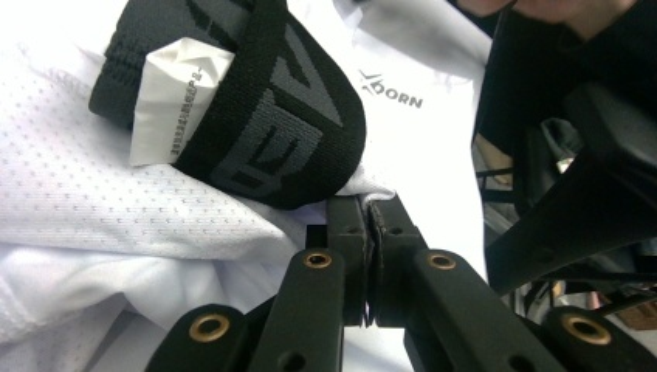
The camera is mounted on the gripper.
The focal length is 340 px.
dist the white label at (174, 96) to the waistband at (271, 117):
22 mm
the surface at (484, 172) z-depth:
1191 mm
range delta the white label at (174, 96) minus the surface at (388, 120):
-123 mm
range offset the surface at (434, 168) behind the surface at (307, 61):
107 mm
